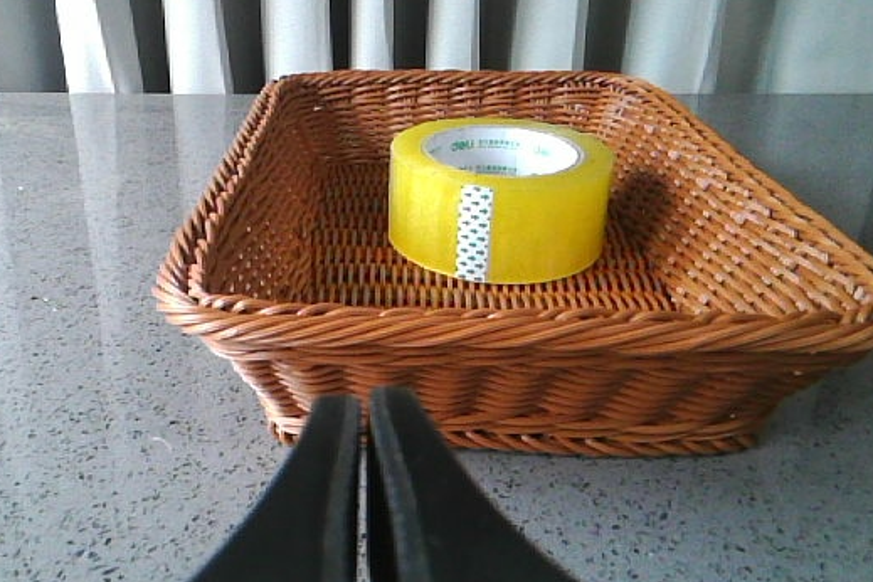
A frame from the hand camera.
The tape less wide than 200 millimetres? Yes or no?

yes

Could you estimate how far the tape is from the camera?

372 millimetres

